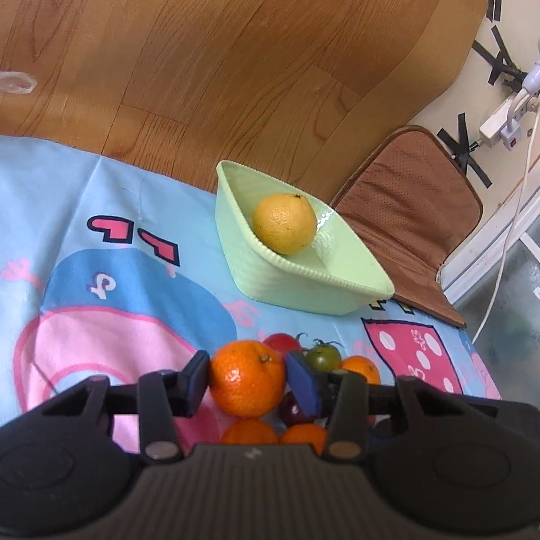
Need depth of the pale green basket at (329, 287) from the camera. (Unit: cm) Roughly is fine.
Looks like 23 cm.

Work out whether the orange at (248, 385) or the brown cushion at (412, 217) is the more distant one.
The farther one is the brown cushion.

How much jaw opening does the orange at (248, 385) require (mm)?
My estimate is 35 mm.

